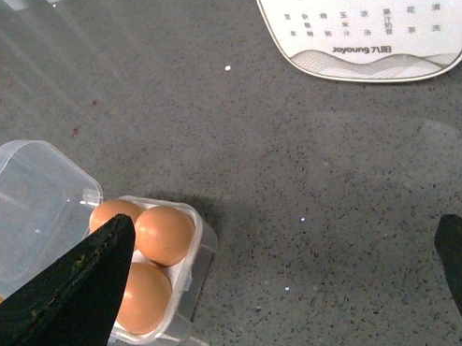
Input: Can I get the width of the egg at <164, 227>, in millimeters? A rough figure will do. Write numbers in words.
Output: forty-two millimetres
